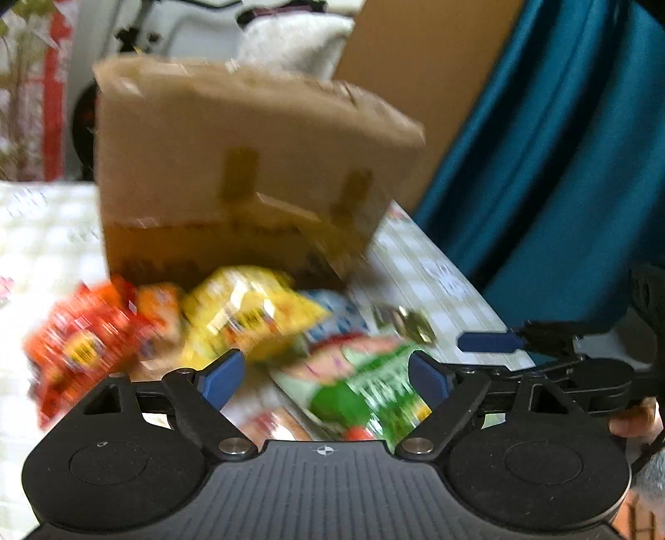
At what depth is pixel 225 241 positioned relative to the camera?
26.0cm

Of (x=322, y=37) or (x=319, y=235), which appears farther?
(x=322, y=37)

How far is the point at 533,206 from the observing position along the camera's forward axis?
49.1cm

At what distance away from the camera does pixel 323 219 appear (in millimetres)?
280

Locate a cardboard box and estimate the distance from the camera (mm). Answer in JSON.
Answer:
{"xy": [249, 175], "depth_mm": 223}

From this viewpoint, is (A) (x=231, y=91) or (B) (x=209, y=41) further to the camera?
(B) (x=209, y=41)

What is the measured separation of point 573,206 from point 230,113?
54.8 centimetres

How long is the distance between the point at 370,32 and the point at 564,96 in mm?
409

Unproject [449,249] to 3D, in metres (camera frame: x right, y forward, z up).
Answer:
(0.275, 0.676, 0.070)

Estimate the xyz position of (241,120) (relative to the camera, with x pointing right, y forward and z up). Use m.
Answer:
(-0.062, 0.188, 0.110)

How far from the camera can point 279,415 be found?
0.738ft

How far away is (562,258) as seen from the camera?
44.1 cm

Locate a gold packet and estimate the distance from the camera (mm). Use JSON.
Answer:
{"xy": [410, 324], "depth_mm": 361}

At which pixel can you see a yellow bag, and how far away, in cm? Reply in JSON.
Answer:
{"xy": [245, 316], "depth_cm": 20.8}

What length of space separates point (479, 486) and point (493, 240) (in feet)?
2.02

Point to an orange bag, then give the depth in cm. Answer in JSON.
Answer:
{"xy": [160, 312], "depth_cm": 22.4}

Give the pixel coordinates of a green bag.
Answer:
[366, 391]

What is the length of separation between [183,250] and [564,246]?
1.912ft

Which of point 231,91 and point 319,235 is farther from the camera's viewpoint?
point 319,235

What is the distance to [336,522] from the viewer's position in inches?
1.56

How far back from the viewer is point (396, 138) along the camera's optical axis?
0.23 metres

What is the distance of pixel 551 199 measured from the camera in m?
0.46

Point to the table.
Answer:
(50,233)
